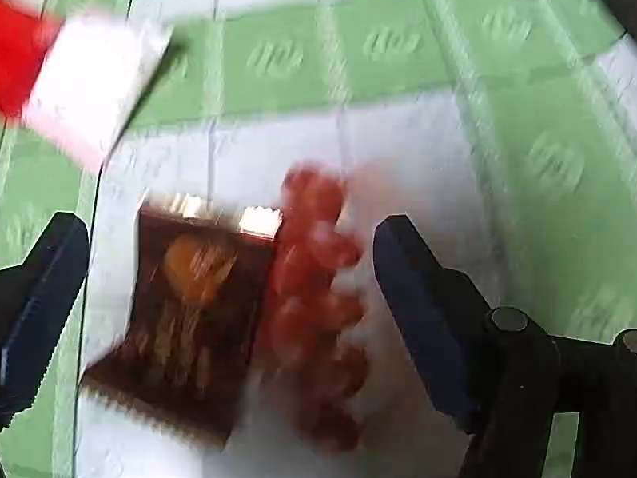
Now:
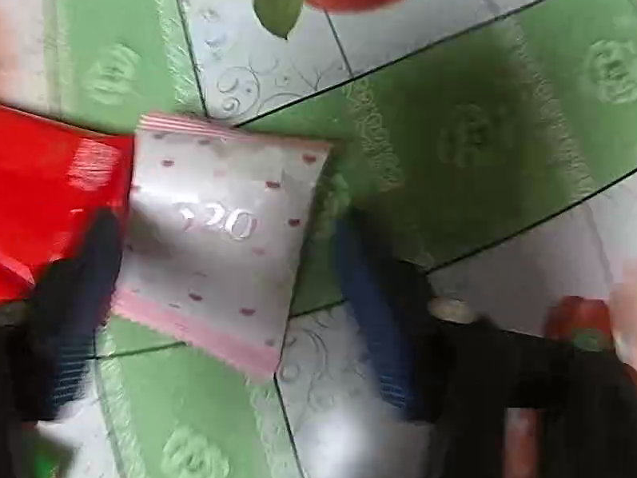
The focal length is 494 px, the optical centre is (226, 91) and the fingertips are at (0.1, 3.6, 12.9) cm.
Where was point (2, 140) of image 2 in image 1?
[1, 23]
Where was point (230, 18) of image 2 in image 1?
out of view
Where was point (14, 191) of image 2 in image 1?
out of view
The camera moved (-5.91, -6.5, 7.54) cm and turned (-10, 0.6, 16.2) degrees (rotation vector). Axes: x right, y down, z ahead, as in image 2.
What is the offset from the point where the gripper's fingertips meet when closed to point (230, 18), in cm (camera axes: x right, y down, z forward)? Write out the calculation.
Match in image 1: out of view, so can't triangulate
Estimated depth ≈ 16.5 cm
Right of the camera = (x - centre x) * depth / focal length = (230 - 226) * 16.5 / 494 = 0.1 cm
Down from the camera = (y - centre y) * depth / focal length = (18 - 91) * 16.5 / 494 = -2.4 cm
From the fingertips = (right, down, depth) - fingertips = (0.1, -2.4, 16.5) - (0.1, 3.6, 12.9) = (0.0, -6.0, 3.6) cm
Between the fingers? no
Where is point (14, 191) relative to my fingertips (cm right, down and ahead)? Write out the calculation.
Match in image 1: out of view, so can't triangulate
Estimated depth ≈ 15.5 cm
Right of the camera ≈ -7.2 cm
Down from the camera ≈ 3.4 cm
From the fingertips = (right, down, depth) - fingertips = (-7.2, 3.4, 15.5) - (0.1, 3.6, 12.9) = (-7.3, -0.2, 2.6) cm
Between the fingers? no
